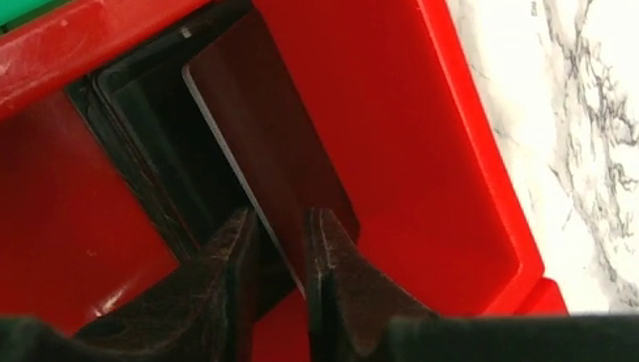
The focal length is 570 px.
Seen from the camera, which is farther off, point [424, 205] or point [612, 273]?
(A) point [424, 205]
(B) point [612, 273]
(B)
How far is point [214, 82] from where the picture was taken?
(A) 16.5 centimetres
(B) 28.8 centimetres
(A)
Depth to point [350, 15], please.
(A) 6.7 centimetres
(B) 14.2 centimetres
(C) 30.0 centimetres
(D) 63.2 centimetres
(B)
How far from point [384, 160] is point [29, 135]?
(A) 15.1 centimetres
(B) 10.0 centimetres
(B)
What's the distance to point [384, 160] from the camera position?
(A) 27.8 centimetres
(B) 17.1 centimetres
(B)
